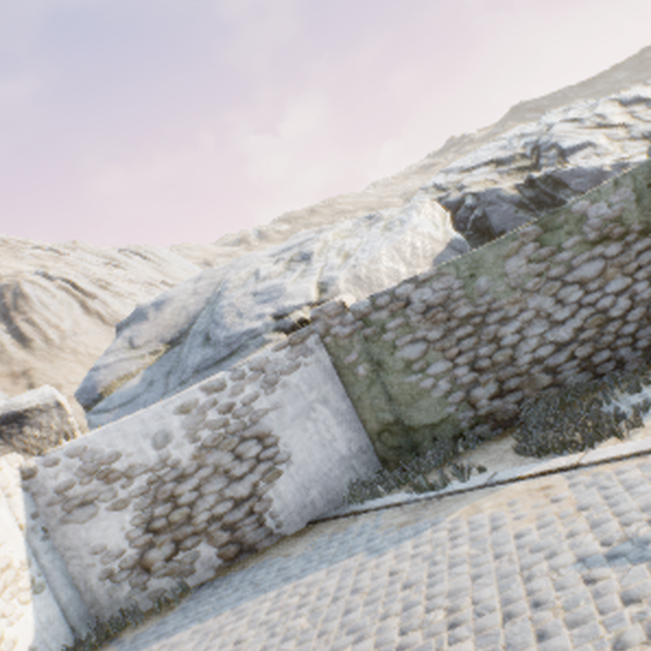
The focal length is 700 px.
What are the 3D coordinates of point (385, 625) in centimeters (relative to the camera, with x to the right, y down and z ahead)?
(60, 287, 672)

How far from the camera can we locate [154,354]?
17.3 m

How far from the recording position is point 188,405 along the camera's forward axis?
39.3 feet

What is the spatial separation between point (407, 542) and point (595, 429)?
2747 mm

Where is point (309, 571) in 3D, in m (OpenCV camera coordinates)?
(-0.17, 3.29, 9.53)

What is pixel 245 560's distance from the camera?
38.7 feet

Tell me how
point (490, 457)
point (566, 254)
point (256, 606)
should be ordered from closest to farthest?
point (256, 606) < point (490, 457) < point (566, 254)

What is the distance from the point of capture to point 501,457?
10.1 m

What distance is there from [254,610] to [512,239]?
268 inches

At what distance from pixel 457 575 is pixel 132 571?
6.73 m

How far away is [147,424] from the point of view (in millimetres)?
11955

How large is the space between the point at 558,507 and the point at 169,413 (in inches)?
271

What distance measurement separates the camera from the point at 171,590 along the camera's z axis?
36.9ft

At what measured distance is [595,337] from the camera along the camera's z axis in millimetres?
11149

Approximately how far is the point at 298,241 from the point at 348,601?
40.7 feet

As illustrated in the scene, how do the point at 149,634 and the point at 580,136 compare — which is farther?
the point at 580,136

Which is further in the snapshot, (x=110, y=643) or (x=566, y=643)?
(x=110, y=643)

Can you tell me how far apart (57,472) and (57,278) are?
3475 cm

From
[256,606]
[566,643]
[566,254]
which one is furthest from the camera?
[566,254]

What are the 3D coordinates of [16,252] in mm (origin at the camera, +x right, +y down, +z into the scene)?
(-21152, -5147, 51244)

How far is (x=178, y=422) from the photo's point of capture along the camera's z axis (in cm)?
1197

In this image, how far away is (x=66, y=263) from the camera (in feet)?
172
